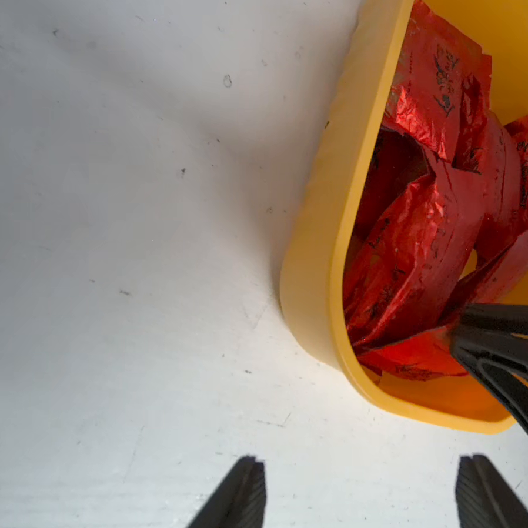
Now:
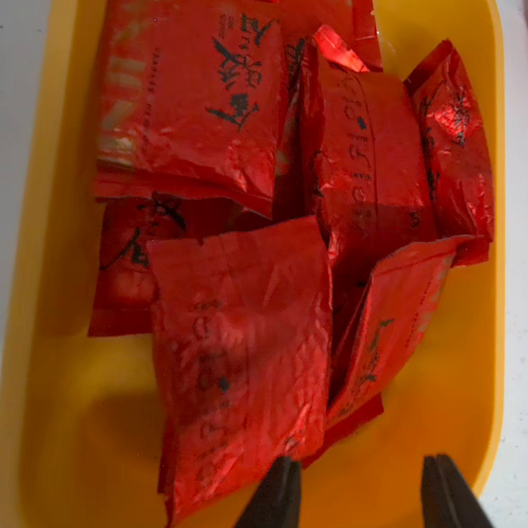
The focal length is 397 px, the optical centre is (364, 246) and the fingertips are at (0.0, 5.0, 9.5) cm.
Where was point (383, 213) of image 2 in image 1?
[503, 201]
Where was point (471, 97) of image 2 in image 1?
out of view
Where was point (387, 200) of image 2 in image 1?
[505, 194]
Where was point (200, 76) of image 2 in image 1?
[429, 76]
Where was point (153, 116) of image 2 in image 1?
[412, 88]
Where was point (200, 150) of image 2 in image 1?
[428, 118]
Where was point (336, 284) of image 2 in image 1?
[481, 230]
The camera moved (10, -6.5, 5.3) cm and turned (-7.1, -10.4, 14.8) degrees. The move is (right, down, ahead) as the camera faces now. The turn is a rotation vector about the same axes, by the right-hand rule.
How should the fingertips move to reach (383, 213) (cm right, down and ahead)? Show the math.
Match in image 1: (503, 201)
Lens distortion: small
Without the rotation = (503, 201) rotated by (7.1, 10.4, -14.8) degrees = (570, 96)
Shift in x = 570 - 383 = 187 px
Pixels from centre = 570 - 364 = 206 px
Depth = (focal length * move right - pixels from centre * move ahead) / shift = (397 * 10 - 206 * 5.3) / 187 = (3970 - 1091.8) / 187 = 2878.2 / 187 = 15.4 cm
Right of the camera = (x - centre x) * depth / focal length = (383 - 364) * 15.4 / 397 = 0.7 cm
Down from the camera = (y - centre y) * depth / focal length = (213 - 246) * 15.4 / 397 = -1.3 cm
Offset = (right, down, depth) - fingertips = (0.7, -1.3, 15.4) - (0.0, 5.0, 9.5) = (0.7, -6.3, 5.9) cm
Would closing now pinch that exact spot? no
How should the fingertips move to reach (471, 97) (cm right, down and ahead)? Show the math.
Match in image 1: out of view, so can't triangulate
Depth ~ 18.1 cm
Right of the camera ~ 4.9 cm
Down from the camera ~ -6.4 cm
Offset = (right, down, depth) - fingertips = (4.9, -6.4, 18.1) - (0.0, 5.0, 9.5) = (4.9, -11.4, 8.6) cm
Would closing now pinch that exact spot? no
